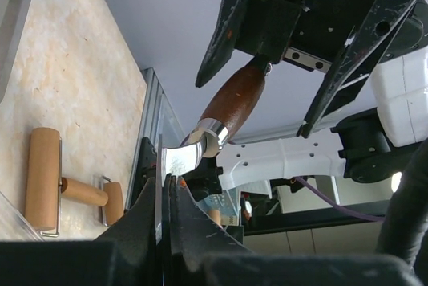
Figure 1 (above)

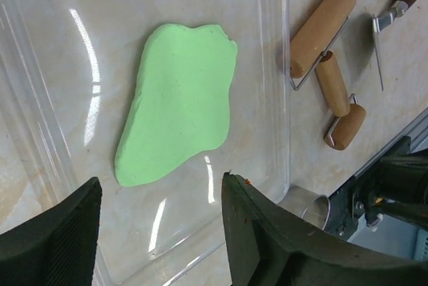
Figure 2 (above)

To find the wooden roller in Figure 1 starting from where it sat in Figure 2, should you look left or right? Left.
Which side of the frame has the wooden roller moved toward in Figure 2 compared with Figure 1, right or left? Right.
